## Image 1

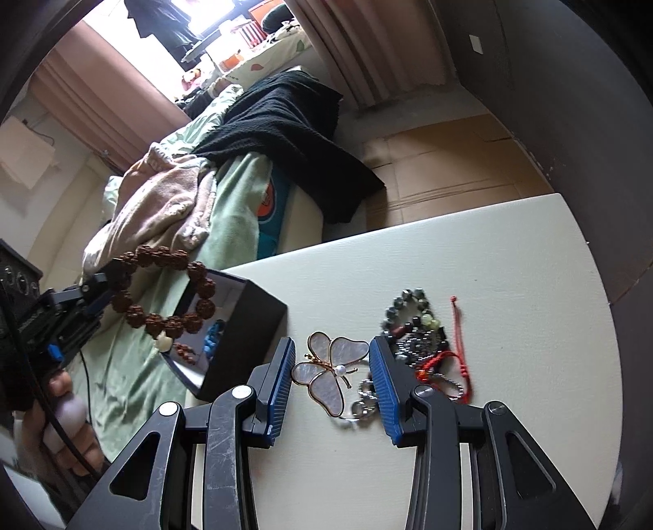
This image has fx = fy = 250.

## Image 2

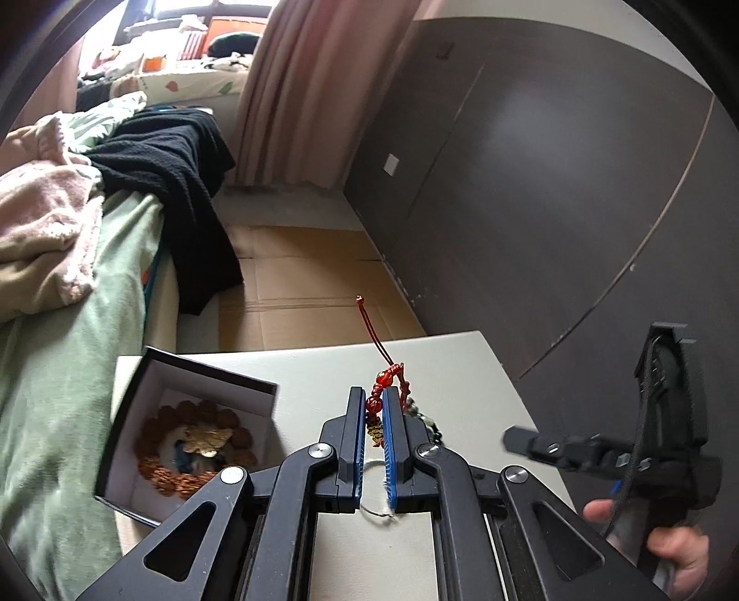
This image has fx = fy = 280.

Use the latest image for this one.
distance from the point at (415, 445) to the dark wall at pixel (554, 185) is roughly 73.6 cm
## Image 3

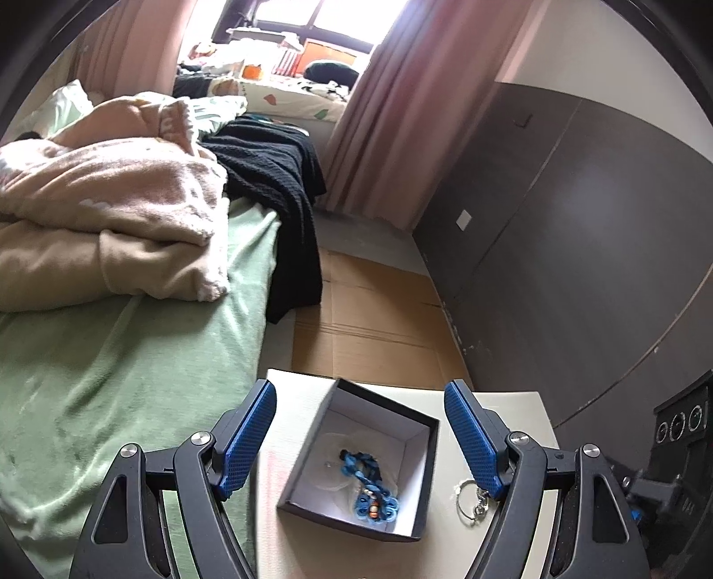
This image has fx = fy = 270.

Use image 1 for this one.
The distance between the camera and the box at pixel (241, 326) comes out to 20.4 cm.
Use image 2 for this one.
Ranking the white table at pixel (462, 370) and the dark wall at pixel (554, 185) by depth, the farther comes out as the dark wall.
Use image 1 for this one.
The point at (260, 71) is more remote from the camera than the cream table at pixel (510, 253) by 90.6 cm.
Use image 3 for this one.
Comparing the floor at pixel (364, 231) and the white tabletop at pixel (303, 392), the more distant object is the floor.
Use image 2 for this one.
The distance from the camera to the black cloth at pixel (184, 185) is 44.0 cm.
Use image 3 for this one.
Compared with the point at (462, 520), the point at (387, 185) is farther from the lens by 121.2 cm.
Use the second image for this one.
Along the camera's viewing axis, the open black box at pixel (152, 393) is 16.3 cm out.
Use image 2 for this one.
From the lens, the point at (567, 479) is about 51.2 cm away.
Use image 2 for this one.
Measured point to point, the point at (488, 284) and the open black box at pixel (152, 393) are 79.9 cm apart.
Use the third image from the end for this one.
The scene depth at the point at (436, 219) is 21.1 cm.
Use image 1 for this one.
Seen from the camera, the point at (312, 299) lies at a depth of 23.9 cm.
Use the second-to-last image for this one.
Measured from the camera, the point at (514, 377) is 69.5 cm away.
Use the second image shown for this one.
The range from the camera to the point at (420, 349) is 32.7 cm.
